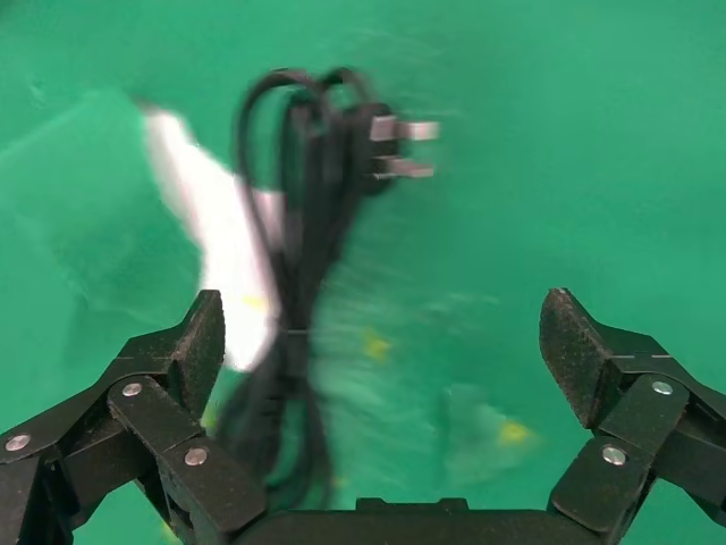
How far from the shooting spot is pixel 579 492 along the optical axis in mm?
76

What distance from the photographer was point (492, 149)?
0.681 ft

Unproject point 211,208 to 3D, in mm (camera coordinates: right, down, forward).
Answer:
(-69, -29, 224)

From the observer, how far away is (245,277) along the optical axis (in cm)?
22.2

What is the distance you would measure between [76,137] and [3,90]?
1.95 inches

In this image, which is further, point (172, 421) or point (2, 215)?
point (2, 215)

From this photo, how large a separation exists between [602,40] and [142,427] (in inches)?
8.44

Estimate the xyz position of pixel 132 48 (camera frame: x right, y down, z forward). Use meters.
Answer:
(-0.112, -0.109, 0.237)

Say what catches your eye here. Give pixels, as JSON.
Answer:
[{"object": "thick black coiled power cord", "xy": [307, 261]}]

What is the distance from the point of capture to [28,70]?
24.7 centimetres

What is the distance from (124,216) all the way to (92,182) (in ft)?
0.081

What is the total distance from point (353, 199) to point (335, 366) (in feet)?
0.243

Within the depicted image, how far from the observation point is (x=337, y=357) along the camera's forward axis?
219 millimetres

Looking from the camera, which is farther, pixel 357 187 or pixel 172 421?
pixel 357 187

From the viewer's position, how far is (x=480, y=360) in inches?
8.40

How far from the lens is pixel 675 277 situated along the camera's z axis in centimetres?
19.9

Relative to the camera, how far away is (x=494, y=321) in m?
0.212
